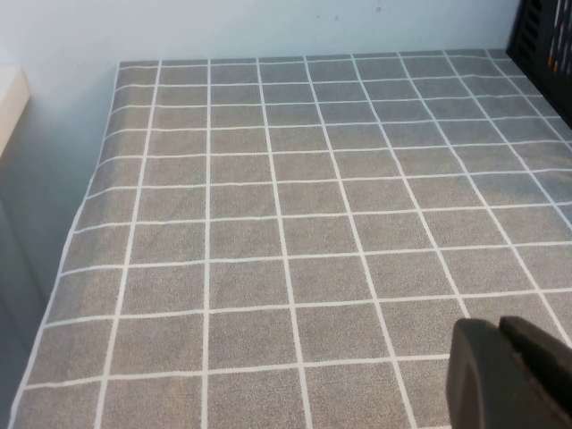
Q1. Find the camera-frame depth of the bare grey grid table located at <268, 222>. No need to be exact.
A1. 0.37 m

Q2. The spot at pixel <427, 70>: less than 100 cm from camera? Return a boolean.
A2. true

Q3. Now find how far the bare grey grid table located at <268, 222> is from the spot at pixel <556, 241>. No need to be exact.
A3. 0.19 m

